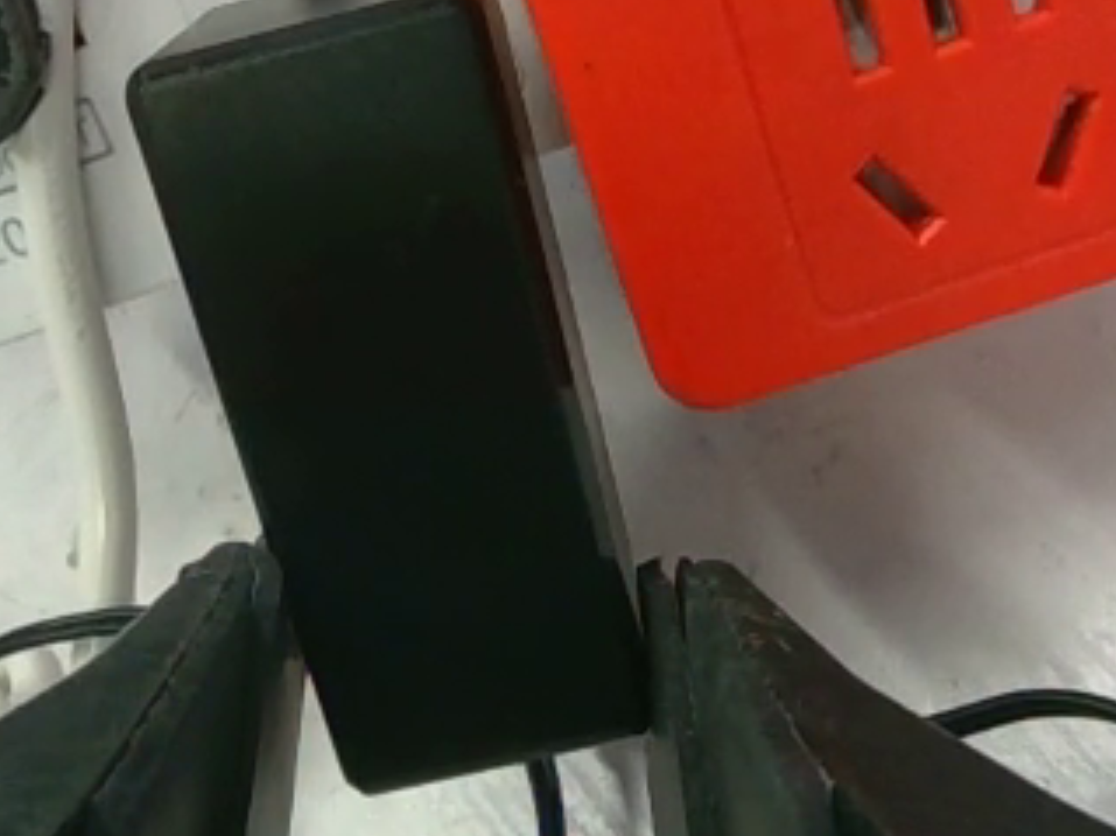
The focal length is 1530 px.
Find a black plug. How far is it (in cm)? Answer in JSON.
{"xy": [323, 110], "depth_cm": 12.2}
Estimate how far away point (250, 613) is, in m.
0.125
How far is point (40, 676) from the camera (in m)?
0.235
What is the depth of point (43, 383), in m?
0.257
